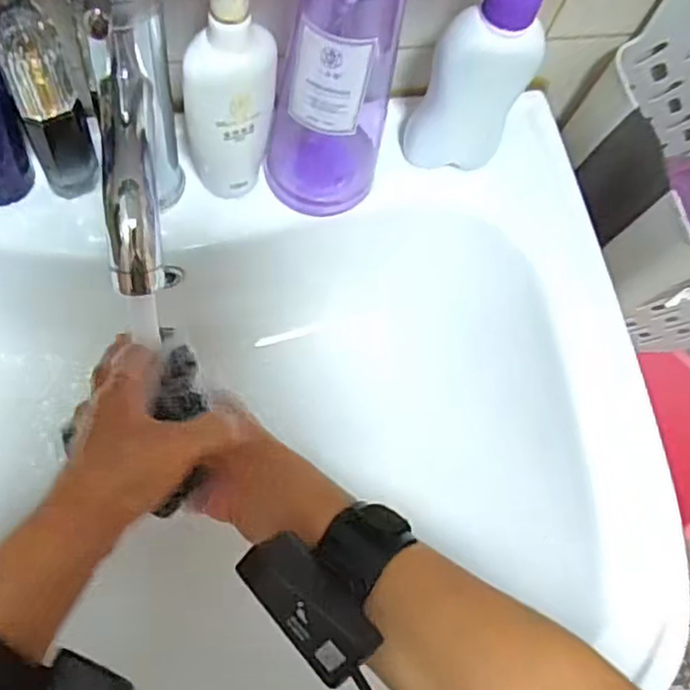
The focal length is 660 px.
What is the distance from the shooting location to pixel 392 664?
0.979 ft

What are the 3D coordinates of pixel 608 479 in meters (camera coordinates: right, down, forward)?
(0.163, 0.086, 0.434)

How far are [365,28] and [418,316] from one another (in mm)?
227

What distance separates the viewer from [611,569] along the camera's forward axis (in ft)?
1.36

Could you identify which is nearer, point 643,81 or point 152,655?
point 152,655

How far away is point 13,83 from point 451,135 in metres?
0.27

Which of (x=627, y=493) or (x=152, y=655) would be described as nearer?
(x=152, y=655)

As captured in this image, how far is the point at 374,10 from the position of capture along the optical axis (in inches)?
13.70

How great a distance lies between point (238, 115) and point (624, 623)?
0.37m

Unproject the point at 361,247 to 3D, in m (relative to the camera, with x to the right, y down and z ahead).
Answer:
(0.010, -0.076, 0.542)

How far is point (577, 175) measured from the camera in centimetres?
51.5

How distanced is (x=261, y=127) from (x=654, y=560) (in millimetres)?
350

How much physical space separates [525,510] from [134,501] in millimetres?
283

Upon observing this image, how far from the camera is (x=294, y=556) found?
1.013ft

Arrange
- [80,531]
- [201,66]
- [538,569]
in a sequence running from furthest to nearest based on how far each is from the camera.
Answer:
[538,569] > [201,66] > [80,531]

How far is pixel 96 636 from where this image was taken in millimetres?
357

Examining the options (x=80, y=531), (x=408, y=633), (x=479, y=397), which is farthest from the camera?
(x=479, y=397)

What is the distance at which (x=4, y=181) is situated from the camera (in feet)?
1.35

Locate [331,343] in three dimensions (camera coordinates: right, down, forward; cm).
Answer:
(-1.4, 0.1, 54.6)

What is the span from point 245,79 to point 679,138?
0.39m

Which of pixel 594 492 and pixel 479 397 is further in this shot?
pixel 479 397

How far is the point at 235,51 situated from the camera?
0.35 m

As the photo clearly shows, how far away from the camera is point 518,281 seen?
49.0 cm
